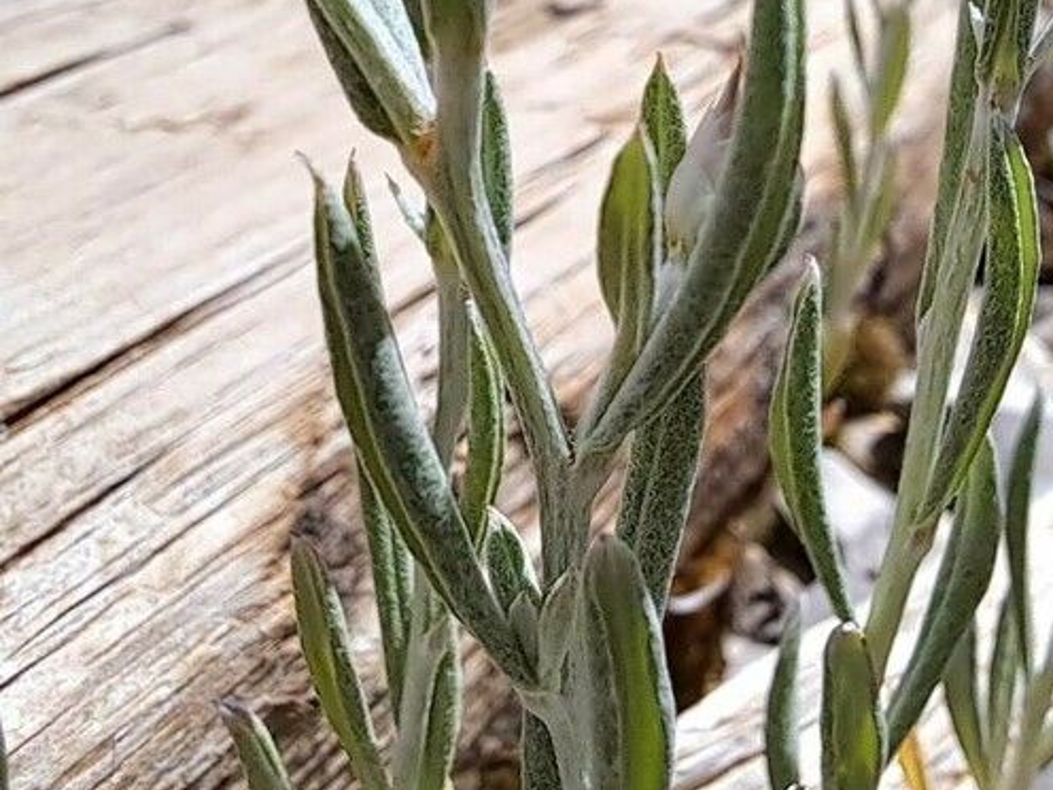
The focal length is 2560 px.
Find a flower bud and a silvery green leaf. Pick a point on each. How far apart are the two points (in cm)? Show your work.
Flower bud: at (701, 170), depth ~ 14.0 cm
Silvery green leaf: at (733, 202), depth ~ 13.2 cm
Offset across the image ~ 0.2 cm
Depth offset = 14.0 - 13.2 = 0.8 cm
Distance = sqrt(offset across the image**2 + depth offset**2) = sqrt(0.2**2 + 0.8**2) = 0.8 cm
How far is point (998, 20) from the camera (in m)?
0.156
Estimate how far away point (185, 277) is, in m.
0.238
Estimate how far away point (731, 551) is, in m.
0.296
